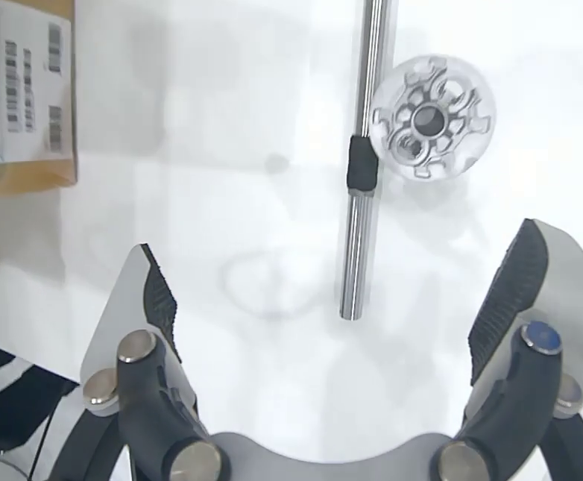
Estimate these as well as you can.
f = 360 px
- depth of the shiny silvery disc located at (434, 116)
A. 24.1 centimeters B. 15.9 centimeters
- B
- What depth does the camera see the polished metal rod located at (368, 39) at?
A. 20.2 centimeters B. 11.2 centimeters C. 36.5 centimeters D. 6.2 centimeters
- A
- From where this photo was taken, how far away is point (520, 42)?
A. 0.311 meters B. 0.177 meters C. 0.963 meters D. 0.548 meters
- B
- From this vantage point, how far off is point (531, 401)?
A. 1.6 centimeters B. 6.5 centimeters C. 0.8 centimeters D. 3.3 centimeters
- B
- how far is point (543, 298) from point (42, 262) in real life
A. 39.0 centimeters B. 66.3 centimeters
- A
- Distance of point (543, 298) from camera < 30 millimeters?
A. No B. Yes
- A
